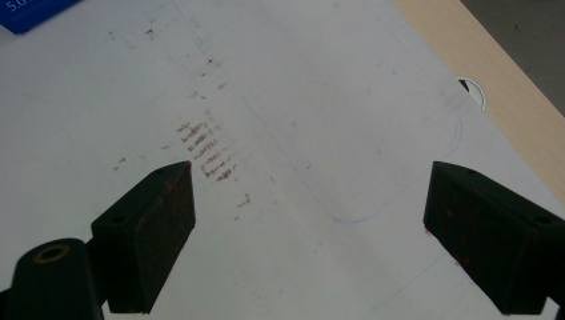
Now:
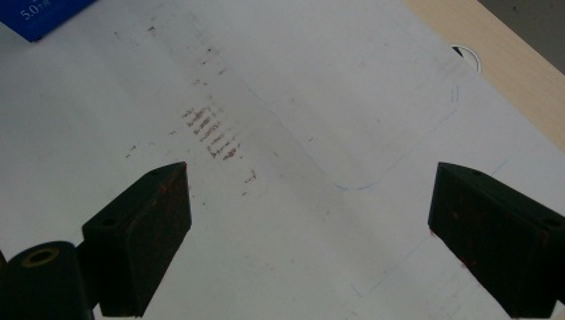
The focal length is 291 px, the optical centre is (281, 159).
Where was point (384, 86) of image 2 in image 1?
[388, 116]
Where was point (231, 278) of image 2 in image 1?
[217, 304]
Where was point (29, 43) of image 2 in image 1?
[14, 35]
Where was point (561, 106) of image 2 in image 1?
[559, 149]
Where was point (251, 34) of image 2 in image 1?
[255, 47]
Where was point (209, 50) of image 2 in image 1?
[210, 60]
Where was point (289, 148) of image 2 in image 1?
[286, 174]
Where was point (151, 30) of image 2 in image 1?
[149, 33]
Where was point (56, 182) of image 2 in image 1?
[37, 190]
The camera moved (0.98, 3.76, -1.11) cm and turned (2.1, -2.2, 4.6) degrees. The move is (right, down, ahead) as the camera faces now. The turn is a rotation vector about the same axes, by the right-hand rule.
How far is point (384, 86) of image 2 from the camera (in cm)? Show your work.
In image 1: (388, 116)
Lens distortion: small
With the camera's turn undone = (388, 116) rotated by (-2.1, 2.2, -4.6) degrees = (397, 117)
Disparity in y = 117 - 86 = 31 px
Pixels from centre = 117 - 159 = -42 px
Depth = (focal length × move down - pixels from centre × move ahead) / disparity = (291 × 3.76 - (-42) × (-1.11)) / 31 = (1094.16 - 46.62) / 31 = 1047.54 / 31 = 33.8 cm
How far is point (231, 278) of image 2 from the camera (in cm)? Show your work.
In image 1: (217, 304)
Lens distortion: small
With the camera's turn undone = (217, 304) rotated by (-2.1, 2.2, -4.6) degrees = (240, 321)
Disparity in y = 321 - 278 = 43 px
Pixels from centre = 321 - 159 = 162 px
Depth = (focal length × move down - pixels from centre × move ahead) / disparity = (291 × 3.76 - 162 × (-1.11)) / 43 = (1094.16 - (-179.82)) / 43 = 1273.98 / 43 = 29.6 cm
